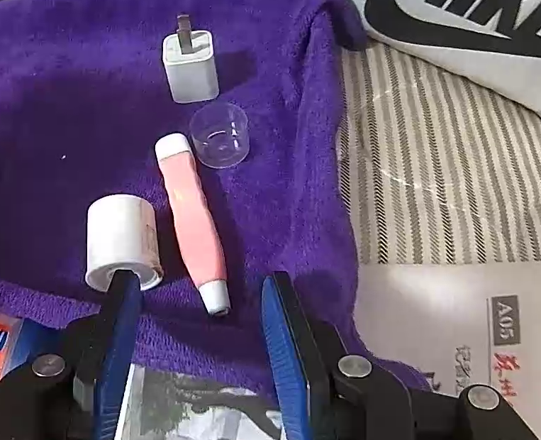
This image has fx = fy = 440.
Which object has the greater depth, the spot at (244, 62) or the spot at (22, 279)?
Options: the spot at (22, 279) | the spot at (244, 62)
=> the spot at (244, 62)
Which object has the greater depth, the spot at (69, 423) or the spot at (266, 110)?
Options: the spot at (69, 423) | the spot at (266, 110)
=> the spot at (266, 110)
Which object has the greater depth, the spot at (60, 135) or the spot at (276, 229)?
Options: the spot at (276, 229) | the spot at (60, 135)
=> the spot at (60, 135)
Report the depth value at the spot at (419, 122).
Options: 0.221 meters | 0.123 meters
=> 0.221 meters
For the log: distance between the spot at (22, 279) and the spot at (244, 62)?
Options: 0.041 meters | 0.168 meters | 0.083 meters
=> 0.168 meters
